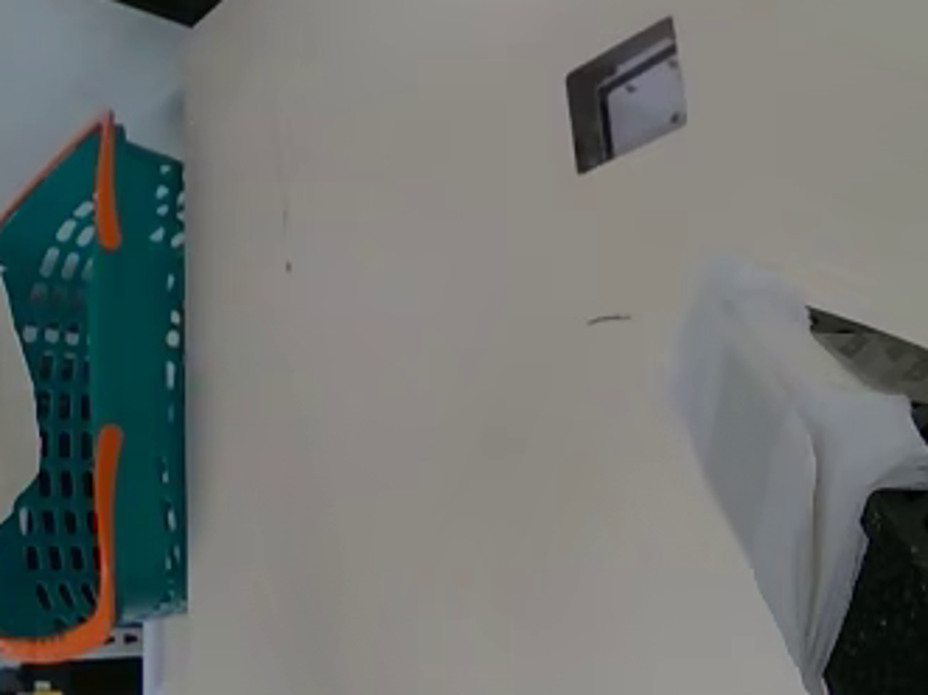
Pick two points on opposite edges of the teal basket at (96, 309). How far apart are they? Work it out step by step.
True span ≈ 38.8 cm
Edges: (69, 655), (87, 132)
Span in pixels = √((87 - 69)² + (655 - 132)²) = 523 px
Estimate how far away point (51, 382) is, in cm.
96.3
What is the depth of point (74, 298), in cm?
98.9
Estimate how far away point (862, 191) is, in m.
0.396
